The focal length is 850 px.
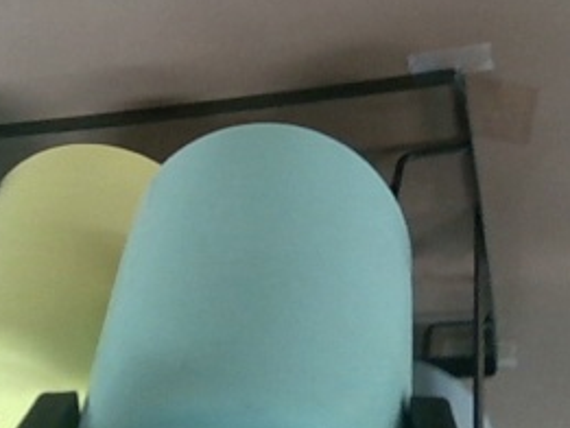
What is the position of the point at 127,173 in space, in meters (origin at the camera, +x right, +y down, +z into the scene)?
(-0.046, -0.012, 0.248)

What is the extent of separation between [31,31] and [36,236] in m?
0.138

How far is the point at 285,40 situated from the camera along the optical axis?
315mm

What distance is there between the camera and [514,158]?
0.321m

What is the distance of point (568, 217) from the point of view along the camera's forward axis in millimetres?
328

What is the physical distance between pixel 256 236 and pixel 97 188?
0.295ft

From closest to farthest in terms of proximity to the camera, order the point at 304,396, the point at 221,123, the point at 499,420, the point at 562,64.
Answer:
the point at 304,396, the point at 562,64, the point at 221,123, the point at 499,420

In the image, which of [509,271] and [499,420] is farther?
[499,420]

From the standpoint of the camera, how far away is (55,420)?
0.486 ft

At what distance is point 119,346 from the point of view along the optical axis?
0.494ft

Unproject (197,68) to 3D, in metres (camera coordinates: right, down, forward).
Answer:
(-0.034, -0.057, 0.327)

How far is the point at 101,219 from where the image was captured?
23.2cm

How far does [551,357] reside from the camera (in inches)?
14.18

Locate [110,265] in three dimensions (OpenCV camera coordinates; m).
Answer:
(-0.045, 0.013, 0.222)

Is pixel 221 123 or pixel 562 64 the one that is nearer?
pixel 562 64

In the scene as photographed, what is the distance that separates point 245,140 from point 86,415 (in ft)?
0.249

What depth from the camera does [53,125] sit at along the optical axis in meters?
0.349

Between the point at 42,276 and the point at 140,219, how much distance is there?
0.133ft

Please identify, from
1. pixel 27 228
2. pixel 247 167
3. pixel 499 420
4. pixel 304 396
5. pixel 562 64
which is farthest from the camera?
pixel 499 420

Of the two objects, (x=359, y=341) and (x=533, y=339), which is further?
(x=533, y=339)

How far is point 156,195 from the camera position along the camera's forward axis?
19.3 centimetres

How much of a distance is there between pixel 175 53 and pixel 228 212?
6.60 inches
